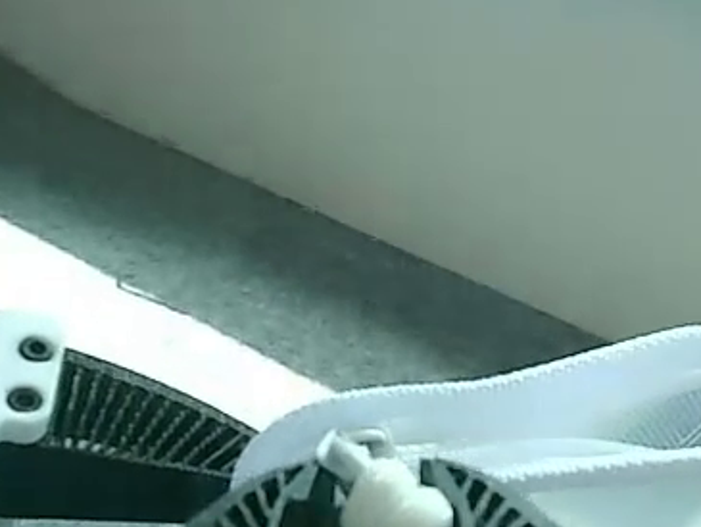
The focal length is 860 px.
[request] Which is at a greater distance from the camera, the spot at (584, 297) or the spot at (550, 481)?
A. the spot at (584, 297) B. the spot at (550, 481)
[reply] A
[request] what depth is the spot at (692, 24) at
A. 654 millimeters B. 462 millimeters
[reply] B
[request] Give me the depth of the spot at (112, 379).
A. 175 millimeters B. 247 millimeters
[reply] A
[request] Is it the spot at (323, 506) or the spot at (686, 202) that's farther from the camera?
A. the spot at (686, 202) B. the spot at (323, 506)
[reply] A
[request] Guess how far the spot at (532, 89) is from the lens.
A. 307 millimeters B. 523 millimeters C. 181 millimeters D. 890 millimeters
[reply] B
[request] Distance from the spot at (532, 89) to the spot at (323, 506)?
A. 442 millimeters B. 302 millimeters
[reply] A
